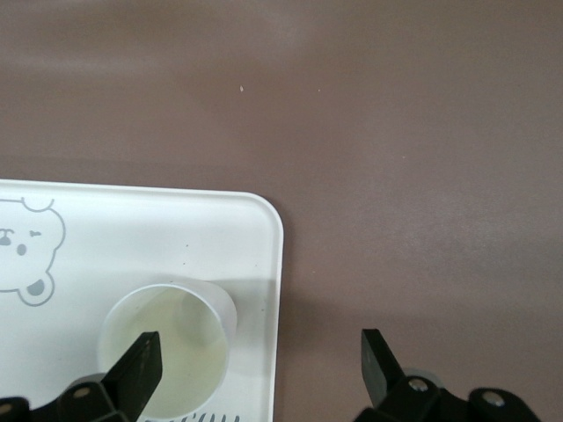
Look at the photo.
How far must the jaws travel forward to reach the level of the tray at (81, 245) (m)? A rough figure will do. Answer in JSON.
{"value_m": 0.12}
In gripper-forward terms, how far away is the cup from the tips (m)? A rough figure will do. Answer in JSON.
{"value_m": 0.11}
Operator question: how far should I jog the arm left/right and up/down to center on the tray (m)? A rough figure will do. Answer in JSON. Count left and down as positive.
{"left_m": 0.16, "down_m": -0.02}
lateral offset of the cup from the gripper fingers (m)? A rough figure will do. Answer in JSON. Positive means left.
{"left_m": 0.06}
